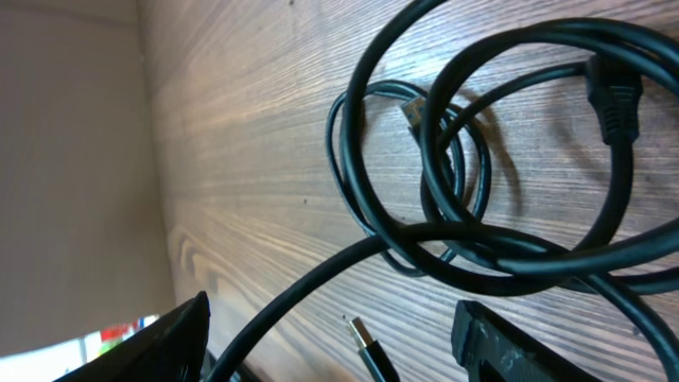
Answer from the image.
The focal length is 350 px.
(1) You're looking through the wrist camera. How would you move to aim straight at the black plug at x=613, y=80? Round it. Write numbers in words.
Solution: ten centimetres right, six centimetres up
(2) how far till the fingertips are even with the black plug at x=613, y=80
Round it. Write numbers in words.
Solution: six centimetres
